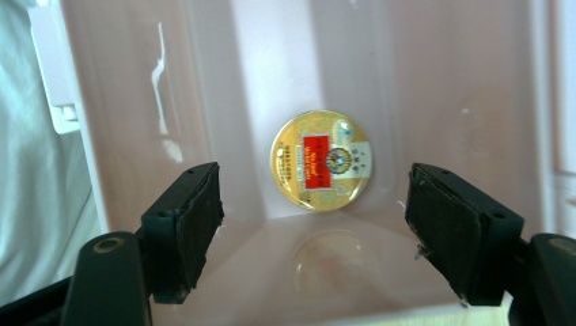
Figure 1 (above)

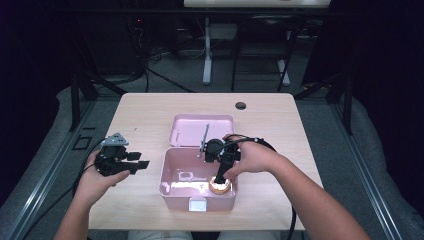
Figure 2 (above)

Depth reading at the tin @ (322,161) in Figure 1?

20.3 centimetres.

